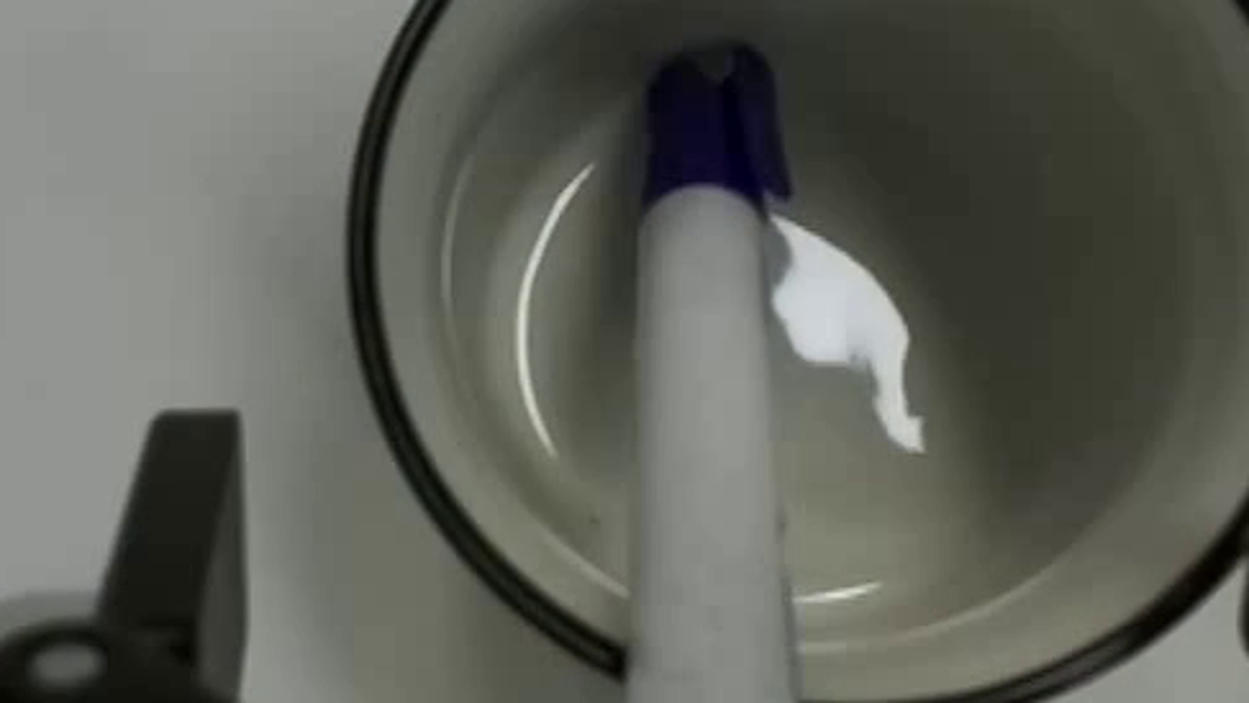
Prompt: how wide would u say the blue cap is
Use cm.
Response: 1.6

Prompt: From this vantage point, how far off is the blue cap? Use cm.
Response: 23.3

